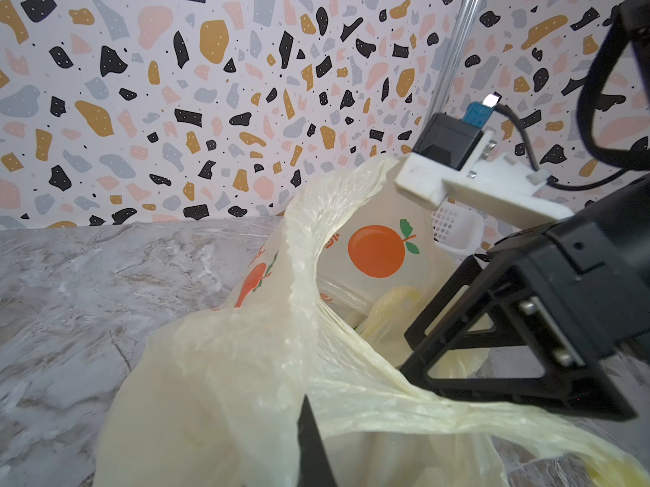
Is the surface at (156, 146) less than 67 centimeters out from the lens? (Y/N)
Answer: Y
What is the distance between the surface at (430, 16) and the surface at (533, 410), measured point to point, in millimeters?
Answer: I'd say 857 millimeters.
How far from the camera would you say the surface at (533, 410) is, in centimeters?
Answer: I'd estimate 12.6 centimeters.
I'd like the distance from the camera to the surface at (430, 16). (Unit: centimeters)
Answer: Around 73.1 centimeters.
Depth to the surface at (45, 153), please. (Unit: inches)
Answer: It's 17.2 inches away.
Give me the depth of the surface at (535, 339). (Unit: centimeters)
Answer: Approximately 12.7 centimeters.
